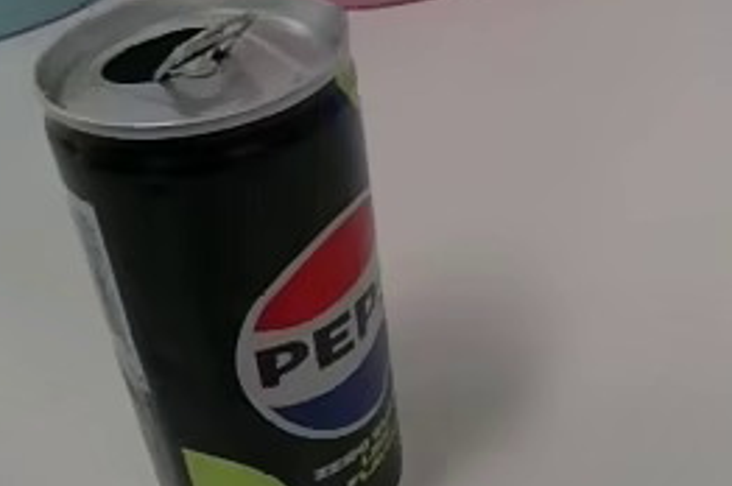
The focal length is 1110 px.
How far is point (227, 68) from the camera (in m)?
0.177
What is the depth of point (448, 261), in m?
0.298
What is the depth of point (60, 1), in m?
0.455
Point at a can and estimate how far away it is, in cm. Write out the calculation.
Pixel: (241, 280)
Endpoints: (100, 299), (376, 255)
Size in pixels = √((376 - 100)² + (299 - 255)²) = 279 px
True size ≈ 4.9 cm
Depth = focal length · true size / size in pixels = 1110 · 4.9 / 279 = 19.5 cm
